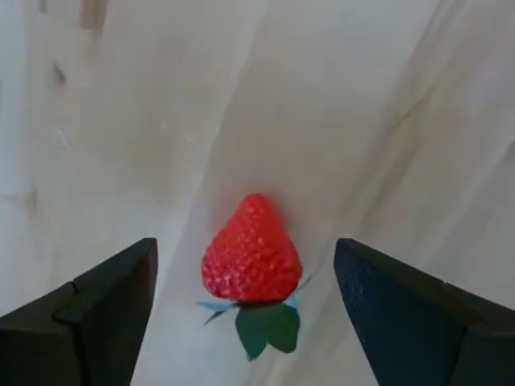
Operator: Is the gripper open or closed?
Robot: The gripper is open.
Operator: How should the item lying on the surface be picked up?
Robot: Gently, with a light grip.
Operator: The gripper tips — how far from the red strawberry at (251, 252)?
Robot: Around 0.010 metres.
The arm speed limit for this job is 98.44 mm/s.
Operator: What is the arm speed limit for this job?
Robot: 98.44 mm/s
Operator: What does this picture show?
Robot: A red strawberry with green leaves lies on a pale, streaked surface, with two dark gripper fingers at the lower edges of the view.
